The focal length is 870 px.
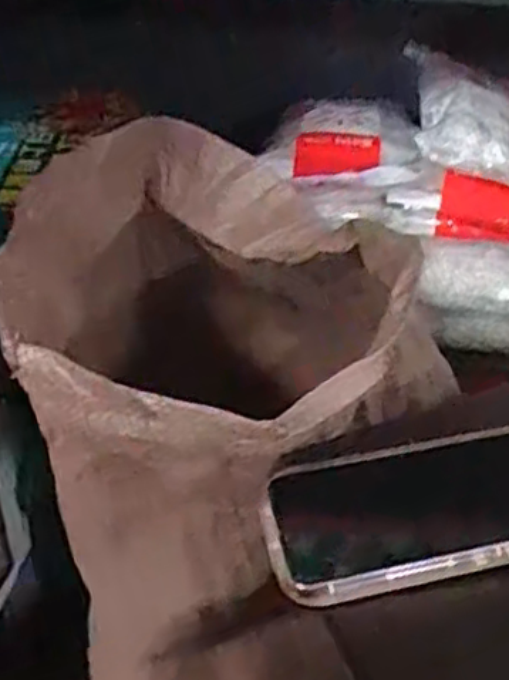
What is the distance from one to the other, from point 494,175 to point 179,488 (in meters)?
0.530

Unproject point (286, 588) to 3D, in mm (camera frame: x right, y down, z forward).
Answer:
(15, 108, 385)

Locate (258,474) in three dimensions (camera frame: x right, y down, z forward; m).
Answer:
(0.003, 0.073, 0.478)

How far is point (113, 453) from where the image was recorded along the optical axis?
51.1cm

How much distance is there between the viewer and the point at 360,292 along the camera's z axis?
29.99 inches

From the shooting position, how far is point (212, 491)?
494 millimetres

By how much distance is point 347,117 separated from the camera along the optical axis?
95.4 cm

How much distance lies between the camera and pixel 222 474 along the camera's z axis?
484 millimetres

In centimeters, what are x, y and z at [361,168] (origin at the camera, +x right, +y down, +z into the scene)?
(11.1, -17.7, 88.4)

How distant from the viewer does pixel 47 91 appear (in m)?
1.056

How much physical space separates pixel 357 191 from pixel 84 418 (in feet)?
1.540

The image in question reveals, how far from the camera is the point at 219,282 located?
820mm

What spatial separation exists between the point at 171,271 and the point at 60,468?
339 millimetres

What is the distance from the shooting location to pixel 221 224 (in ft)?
2.373

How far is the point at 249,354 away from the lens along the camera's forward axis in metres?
0.891

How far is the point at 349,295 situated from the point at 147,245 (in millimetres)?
195
